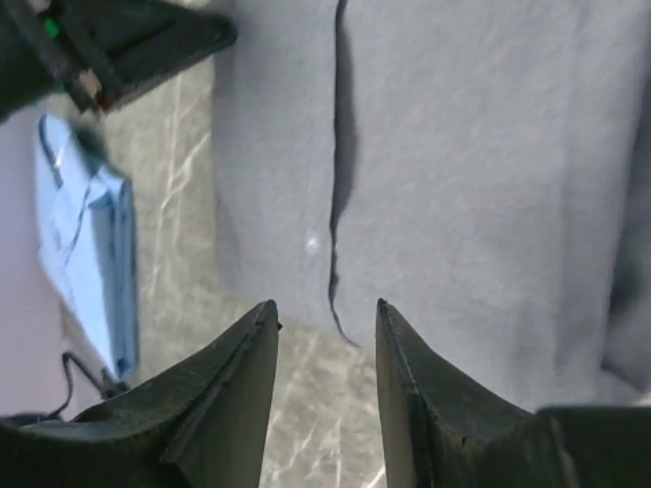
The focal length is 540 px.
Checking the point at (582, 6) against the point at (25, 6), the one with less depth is the point at (582, 6).
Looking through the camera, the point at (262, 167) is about 0.33 m away.
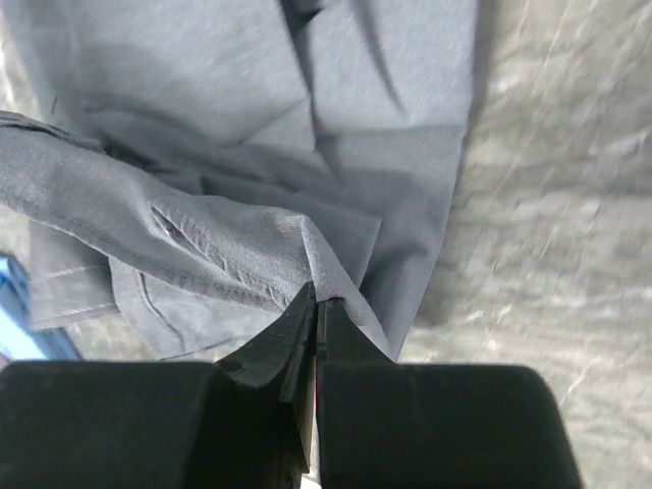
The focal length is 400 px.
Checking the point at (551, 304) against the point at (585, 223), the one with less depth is the point at (585, 223).
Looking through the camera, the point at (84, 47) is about 0.21 m away.
